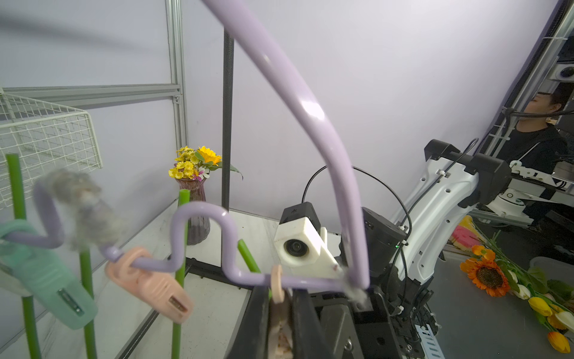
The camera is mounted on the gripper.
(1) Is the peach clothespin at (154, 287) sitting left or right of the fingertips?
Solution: left
